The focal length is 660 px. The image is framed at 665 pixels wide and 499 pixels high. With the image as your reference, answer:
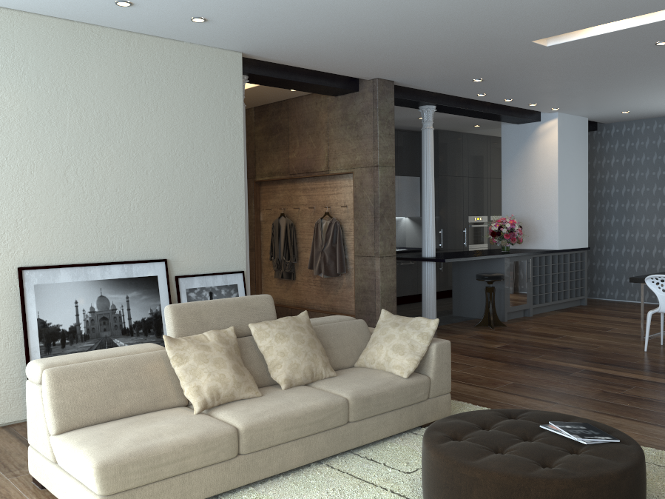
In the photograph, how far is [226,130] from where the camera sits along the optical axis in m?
5.93

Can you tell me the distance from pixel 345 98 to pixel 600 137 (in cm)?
570

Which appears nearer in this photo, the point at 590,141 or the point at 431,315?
the point at 431,315

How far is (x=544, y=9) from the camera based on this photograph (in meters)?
4.89

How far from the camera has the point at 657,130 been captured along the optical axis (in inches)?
413

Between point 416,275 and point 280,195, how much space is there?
3.41m

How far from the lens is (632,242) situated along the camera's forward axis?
10862 mm

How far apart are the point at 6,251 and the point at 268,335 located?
6.80 ft

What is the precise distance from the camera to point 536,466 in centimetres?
290

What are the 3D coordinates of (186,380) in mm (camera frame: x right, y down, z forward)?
(-827, 737, 3711)

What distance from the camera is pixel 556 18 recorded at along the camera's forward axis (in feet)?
16.8

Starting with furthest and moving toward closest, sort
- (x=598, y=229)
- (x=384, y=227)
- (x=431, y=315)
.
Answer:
(x=598, y=229) → (x=431, y=315) → (x=384, y=227)

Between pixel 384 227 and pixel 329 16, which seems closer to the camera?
pixel 329 16

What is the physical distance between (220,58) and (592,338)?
17.3ft

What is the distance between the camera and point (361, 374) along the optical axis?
4.49 metres

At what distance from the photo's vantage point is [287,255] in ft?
28.2

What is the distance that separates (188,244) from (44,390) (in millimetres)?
2423

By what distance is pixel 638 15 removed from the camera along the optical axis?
5076 mm

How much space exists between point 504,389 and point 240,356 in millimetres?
2524

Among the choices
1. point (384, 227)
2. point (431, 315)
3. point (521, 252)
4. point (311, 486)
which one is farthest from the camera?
point (521, 252)

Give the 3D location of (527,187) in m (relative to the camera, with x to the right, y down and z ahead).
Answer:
(3.04, -0.96, 10.22)

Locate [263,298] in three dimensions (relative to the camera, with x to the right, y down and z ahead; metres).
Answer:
(-0.47, 0.33, 4.45)
